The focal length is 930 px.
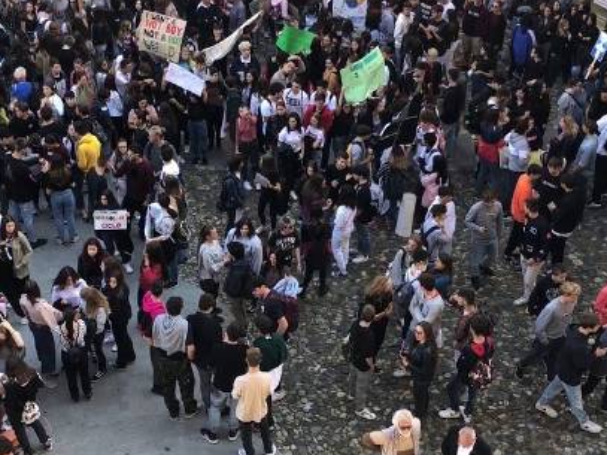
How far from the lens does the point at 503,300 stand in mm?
13197

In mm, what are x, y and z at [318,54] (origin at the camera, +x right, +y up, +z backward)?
(280, 3332, -18082)

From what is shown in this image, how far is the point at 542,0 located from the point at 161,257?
1292cm

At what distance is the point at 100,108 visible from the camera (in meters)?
15.6

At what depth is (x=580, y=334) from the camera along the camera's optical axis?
33.3 feet

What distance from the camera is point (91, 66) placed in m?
17.6

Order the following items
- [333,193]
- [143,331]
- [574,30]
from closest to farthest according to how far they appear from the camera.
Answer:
[143,331] → [333,193] → [574,30]

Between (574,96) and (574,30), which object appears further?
(574,30)

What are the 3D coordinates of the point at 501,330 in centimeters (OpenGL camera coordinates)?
(264, -138, -1262)

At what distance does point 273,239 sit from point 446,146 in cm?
580

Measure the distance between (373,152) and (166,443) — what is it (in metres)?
6.25

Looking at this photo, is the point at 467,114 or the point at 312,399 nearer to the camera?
the point at 312,399

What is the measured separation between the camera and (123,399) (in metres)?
11.1

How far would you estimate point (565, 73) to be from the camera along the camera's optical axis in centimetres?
1980

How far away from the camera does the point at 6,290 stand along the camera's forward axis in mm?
12029

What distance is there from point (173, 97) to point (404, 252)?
6049 millimetres

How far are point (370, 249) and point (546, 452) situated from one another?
4.58m

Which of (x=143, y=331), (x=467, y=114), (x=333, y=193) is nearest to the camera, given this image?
(x=143, y=331)

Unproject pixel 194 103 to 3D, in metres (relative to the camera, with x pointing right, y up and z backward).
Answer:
(-1.84, 2.09, -15.72)

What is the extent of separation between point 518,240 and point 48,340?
6.94m

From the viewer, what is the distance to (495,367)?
39.0 feet

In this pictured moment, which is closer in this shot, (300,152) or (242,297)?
(242,297)

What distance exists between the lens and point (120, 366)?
37.8ft
